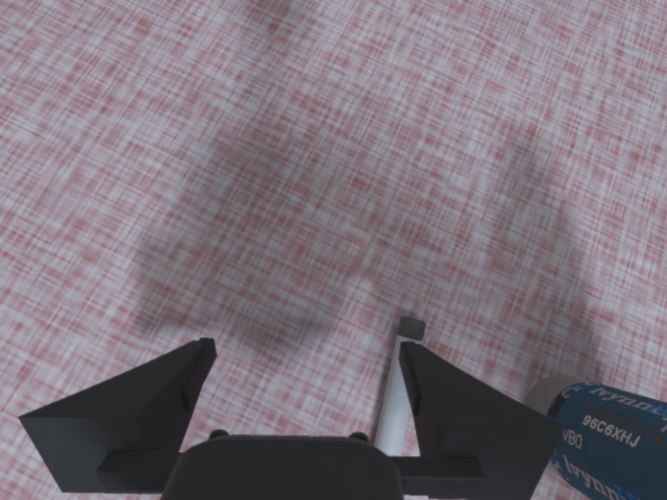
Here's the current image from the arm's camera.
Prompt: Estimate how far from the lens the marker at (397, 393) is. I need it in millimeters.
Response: 136 mm

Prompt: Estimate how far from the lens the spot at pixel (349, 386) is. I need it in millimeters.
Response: 147 mm

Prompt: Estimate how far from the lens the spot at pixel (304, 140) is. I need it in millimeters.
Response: 167 mm

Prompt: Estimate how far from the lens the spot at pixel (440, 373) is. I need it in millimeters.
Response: 102 mm

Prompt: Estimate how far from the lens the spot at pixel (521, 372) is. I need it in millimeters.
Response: 153 mm

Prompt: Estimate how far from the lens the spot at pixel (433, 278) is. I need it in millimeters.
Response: 158 mm

